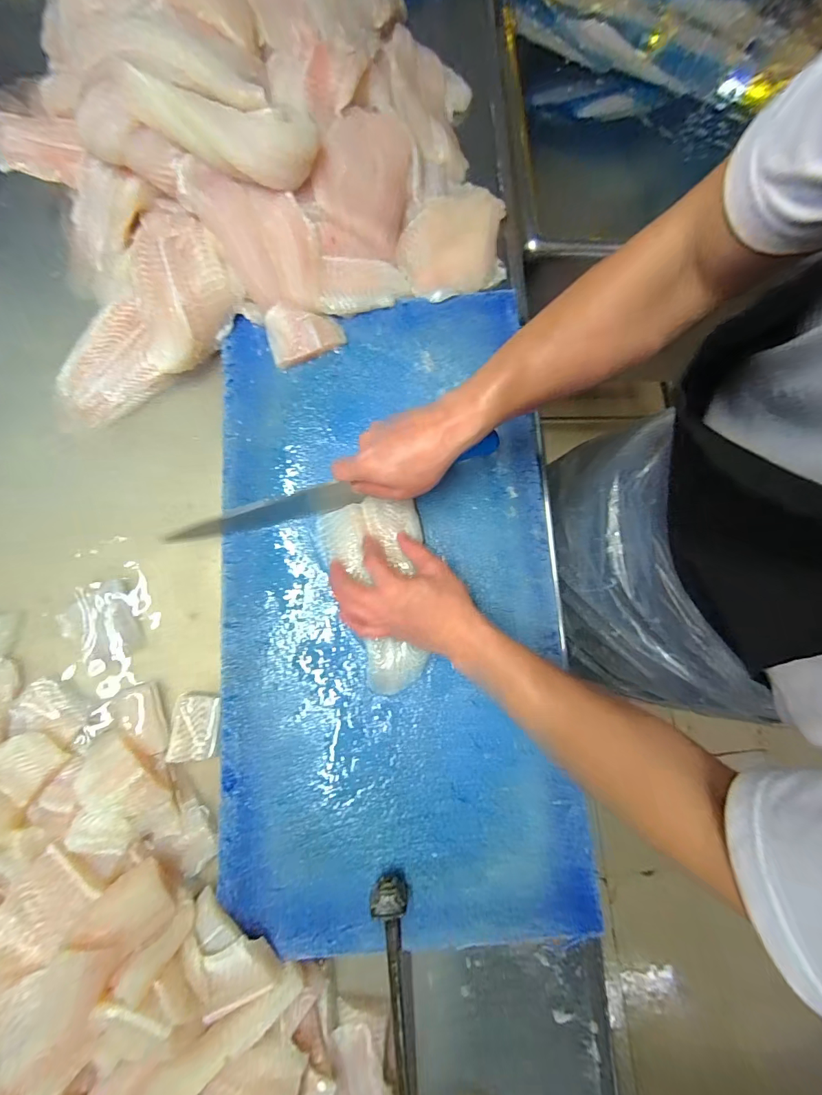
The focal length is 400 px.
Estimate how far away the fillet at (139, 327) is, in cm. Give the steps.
Edges: (199, 222), (90, 426)
Physical span: about 27.9 cm
Span in pixels = sqrt((199 - 90)^2 + (426 - 222)^2) = 231 px
Distance = focal length * physical span / span in pixels = 400 * 27.9 / 231 = 48.3 cm
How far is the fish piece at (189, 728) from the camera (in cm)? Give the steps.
Edges: (194, 692), (193, 762)
Physical span: about 7.5 cm
Span in pixels = sqrt((194 - 193)^2 + (762 - 692)^2) = 70 px
Distance = focal length * physical span / span in pixels = 400 * 7.5 / 70 = 42.9 cm
